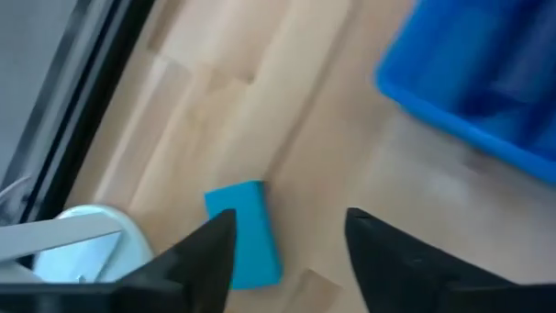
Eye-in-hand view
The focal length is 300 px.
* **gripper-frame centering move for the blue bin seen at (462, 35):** 0.10 m to the right, 0.07 m up.
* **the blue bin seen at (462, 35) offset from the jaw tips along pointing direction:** 0.08 m.
